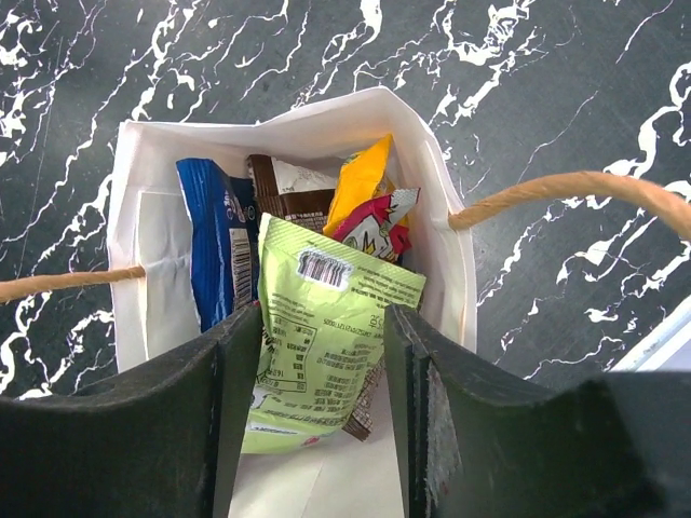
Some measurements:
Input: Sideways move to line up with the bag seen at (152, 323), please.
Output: 60mm left to line up with the bag seen at (152, 323).
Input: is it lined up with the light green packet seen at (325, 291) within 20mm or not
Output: yes
